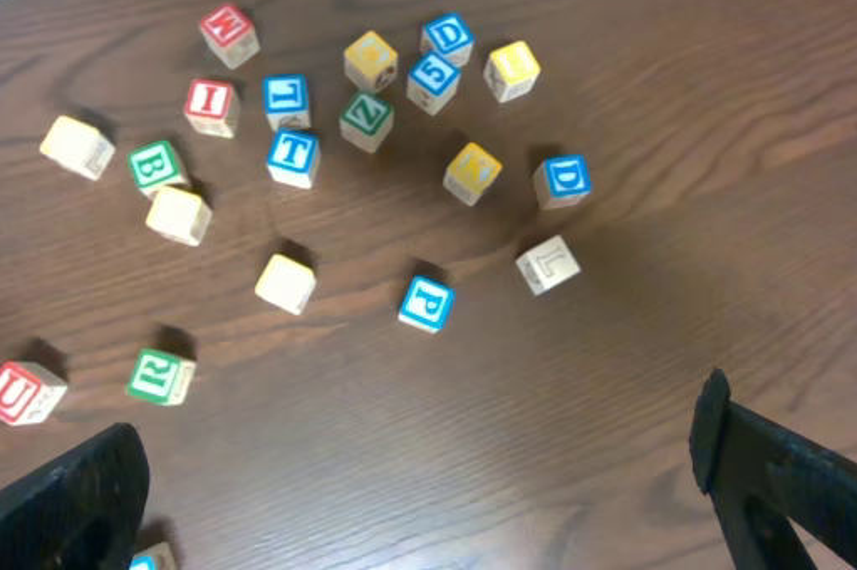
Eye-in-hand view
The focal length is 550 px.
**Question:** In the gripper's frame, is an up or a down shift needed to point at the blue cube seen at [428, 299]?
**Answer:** It's down in the gripper's frame.

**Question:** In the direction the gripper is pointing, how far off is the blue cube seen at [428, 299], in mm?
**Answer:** Approx. 261 mm.

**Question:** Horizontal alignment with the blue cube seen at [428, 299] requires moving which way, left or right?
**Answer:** My answer: right.

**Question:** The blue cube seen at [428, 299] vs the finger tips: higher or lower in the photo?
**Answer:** In the photo, the blue cube seen at [428, 299] appears higher than the finger tips.

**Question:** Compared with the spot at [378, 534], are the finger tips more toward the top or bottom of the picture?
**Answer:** The finger tips are nearer the top of the picture than the spot at [378, 534].

